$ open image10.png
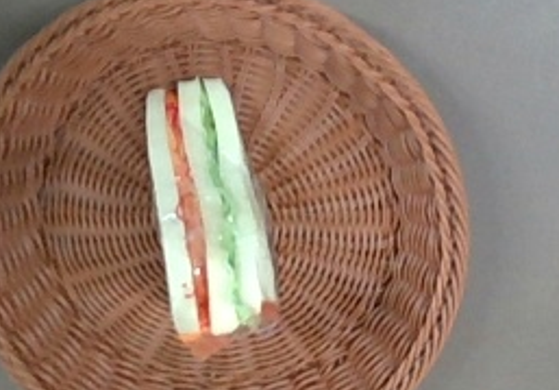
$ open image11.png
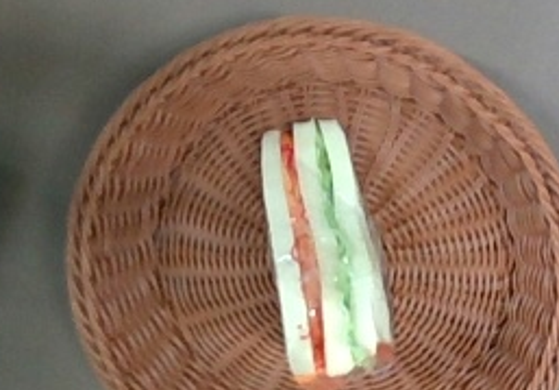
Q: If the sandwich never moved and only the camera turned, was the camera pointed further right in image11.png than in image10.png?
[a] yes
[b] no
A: b
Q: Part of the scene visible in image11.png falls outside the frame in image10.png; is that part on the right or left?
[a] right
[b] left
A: b
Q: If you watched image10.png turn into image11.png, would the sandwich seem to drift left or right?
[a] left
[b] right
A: b
